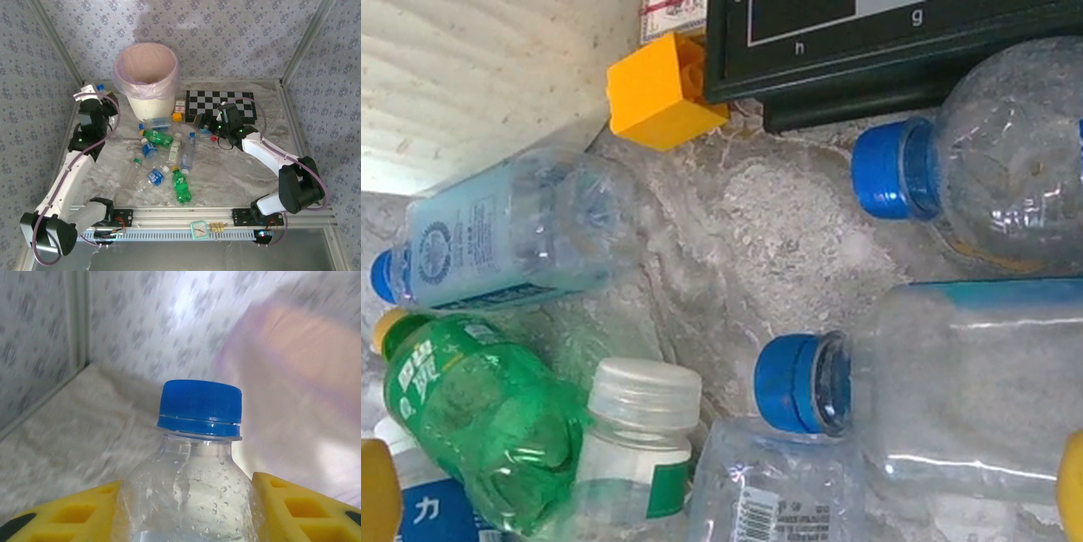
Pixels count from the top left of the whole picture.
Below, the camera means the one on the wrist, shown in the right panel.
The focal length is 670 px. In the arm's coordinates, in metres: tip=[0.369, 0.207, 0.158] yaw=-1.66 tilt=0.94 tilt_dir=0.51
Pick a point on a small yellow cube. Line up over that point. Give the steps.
Small yellow cube: pixel (661, 91)
Spot straight below the gripper: (949, 439)
Error right in the picture ≈ -0.107 m
Error up in the picture ≈ 0.130 m
Picture right, in the arm's axes = (cos(yaw), sin(yaw)) = (cos(-1.66), sin(-1.66)) = (-0.089, -0.996)
Picture up, in the arm's axes = (-sin(yaw), cos(yaw)) = (0.996, -0.089)
Move = error right * picture right + error up * picture up = -0.107 * (-0.089, -0.996) + 0.130 * (0.996, -0.089) = (0.139, 0.095) m
Goal = tip + move = (0.369, 0.207) + (0.139, 0.095) = (0.508, 0.302) m
Distance to move = sqrt(0.139^2 + 0.095^2) = 0.168 m
Lined up before moving (within 0.02 m)? 0.168 >= 0.02, so no
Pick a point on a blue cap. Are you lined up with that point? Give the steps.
Blue cap: pixel (787, 384)
Spot straight below the gripper: (949, 439)
Error right in the picture ≈ -0.052 m
Error up in the picture ≈ 0.015 m
Picture right, in the arm's axes = (cos(yaw), sin(yaw)) = (cos(-1.66), sin(-1.66)) = (-0.089, -0.996)
Picture up, in the arm's axes = (-sin(yaw), cos(yaw)) = (0.996, -0.089)
Move = error right * picture right + error up * picture up = -0.052 * (-0.089, -0.996) + 0.015 * (0.996, -0.089) = (0.020, 0.050) m
Goal = tip + move = (0.369, 0.207) + (0.020, 0.050) = (0.389, 0.257) m
Distance to move = sqrt(0.020^2 + 0.050^2) = 0.054 m
Lined up (within 0.02 m)? 0.054 >= 0.02, so no
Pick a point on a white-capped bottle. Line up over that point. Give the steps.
White-capped bottle: pixel (624, 431)
Spot straight below the gripper: (949, 439)
Error right in the picture ≈ -0.118 m
Error up in the picture ≈ 0.003 m
Picture right, in the arm's axes = (cos(yaw), sin(yaw)) = (cos(-1.66), sin(-1.66)) = (-0.089, -0.996)
Picture up, in the arm's axes = (-sin(yaw), cos(yaw)) = (0.996, -0.089)
Move = error right * picture right + error up * picture up = -0.118 * (-0.089, -0.996) + 0.003 * (0.996, -0.089) = (0.013, 0.117) m
Goal = tip + move = (0.369, 0.207) + (0.013, 0.117) = (0.382, 0.324) m
Distance to move = sqrt(0.013^2 + 0.117^2) = 0.118 m
Lined up before moving (within 0.02 m)? 0.118 >= 0.02, so no
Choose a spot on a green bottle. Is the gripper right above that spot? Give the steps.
Green bottle: pixel (480, 420)
Spot straight below the gripper: (949, 439)
Error right in the picture ≈ -0.188 m
Error up in the picture ≈ 0.006 m
Picture right, in the arm's axes = (cos(yaw), sin(yaw)) = (cos(-1.66), sin(-1.66)) = (-0.089, -0.996)
Picture up, in the arm's axes = (-sin(yaw), cos(yaw)) = (0.996, -0.089)
Move = error right * picture right + error up * picture up = -0.188 * (-0.089, -0.996) + 0.006 * (0.996, -0.089) = (0.023, 0.187) m
Goal = tip + move = (0.369, 0.207) + (0.023, 0.187) = (0.392, 0.394) m
Distance to move = sqrt(0.023^2 + 0.187^2) = 0.188 m
Lined up (within 0.02 m)? 0.188 >= 0.02, so no
